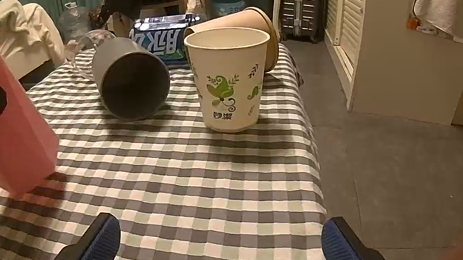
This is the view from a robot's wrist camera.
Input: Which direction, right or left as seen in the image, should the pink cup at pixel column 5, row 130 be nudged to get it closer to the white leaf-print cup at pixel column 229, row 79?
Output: right
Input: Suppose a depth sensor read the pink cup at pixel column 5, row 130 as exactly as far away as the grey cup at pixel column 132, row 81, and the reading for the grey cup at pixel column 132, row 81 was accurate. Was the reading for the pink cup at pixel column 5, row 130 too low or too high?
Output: too high
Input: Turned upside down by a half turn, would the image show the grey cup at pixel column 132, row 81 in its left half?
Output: no
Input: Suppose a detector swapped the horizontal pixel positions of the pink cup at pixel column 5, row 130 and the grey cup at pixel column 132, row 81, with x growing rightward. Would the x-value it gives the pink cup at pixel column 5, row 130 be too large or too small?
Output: too large
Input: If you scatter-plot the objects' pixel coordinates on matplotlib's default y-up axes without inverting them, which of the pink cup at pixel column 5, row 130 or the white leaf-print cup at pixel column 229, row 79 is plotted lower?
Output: the white leaf-print cup
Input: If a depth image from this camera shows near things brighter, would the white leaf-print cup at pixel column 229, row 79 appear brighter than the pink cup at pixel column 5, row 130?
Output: no
